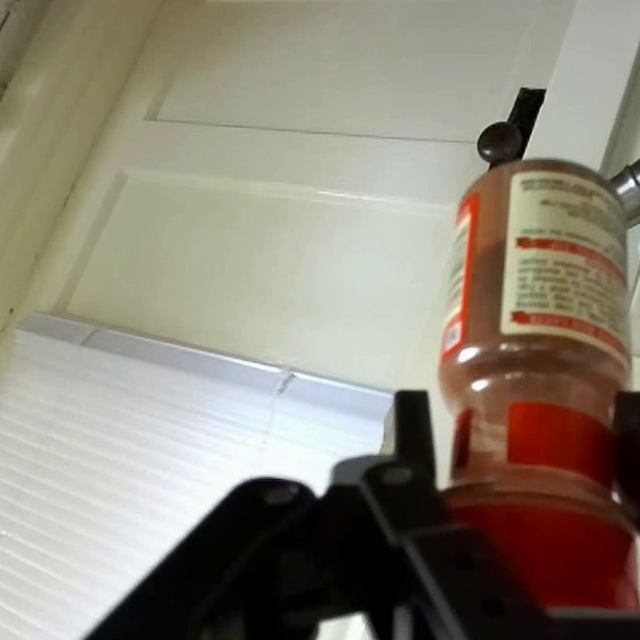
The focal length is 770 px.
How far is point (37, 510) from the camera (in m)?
1.101
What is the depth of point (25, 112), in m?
1.321
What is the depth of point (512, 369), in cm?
15.5
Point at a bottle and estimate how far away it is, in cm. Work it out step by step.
Position in the image: (532, 371)
Edges: (441, 389), (627, 383)
Size in the image = √((627 − 441)² + (389 − 383)²) = 186 px
True size ≈ 3.9 cm
Distance = focal length × true size ÷ size in the image = 770 × 3.9 ÷ 186 = 16.1 cm
